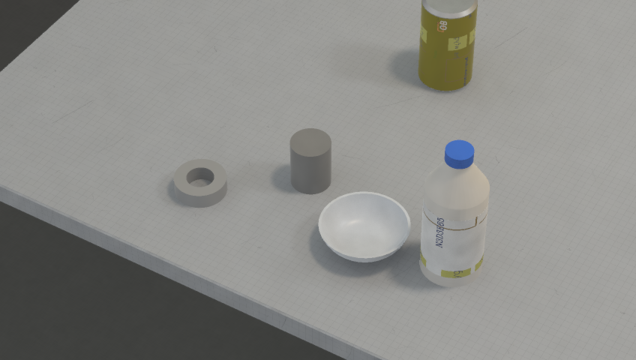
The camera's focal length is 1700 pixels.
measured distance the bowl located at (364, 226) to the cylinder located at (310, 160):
0.09 m
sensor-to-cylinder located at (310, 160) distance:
1.90 m
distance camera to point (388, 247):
1.87 m
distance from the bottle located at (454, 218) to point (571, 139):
0.30 m
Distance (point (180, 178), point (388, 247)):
0.25 m
